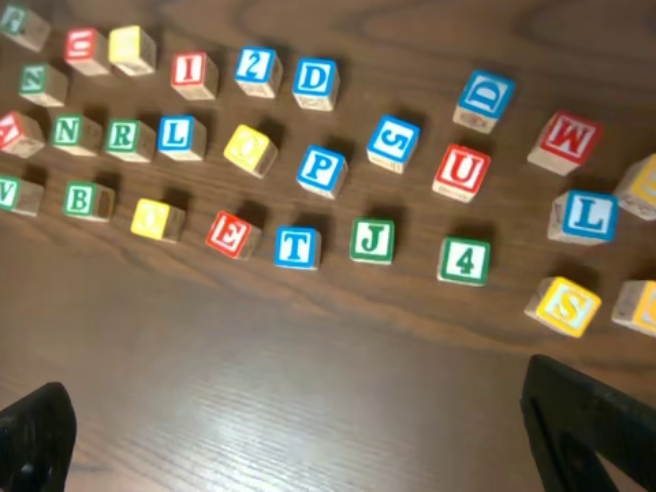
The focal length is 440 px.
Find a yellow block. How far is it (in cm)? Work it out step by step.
Pixel: (567, 308)
Edge pixels: (556, 326), (580, 286)
Apparent size = sqrt((580 - 556)^2 + (326 - 286)^2) = 47 px
Physical size: about 3.0 cm
Depth = focal length * physical size / apparent size = 440 * 3.0 / 47 = 28.1 cm
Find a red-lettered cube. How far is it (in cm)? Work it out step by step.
Pixel: (465, 166)
Edge pixels: (451, 196), (470, 149)
Apparent size = sqrt((470 - 451)^2 + (196 - 149)^2) = 51 px
Physical size: about 3.5 cm
Depth = focal length * physical size / apparent size = 440 * 3.5 / 51 = 30.2 cm
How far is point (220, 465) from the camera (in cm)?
36.6
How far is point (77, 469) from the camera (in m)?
0.398
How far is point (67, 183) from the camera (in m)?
0.431
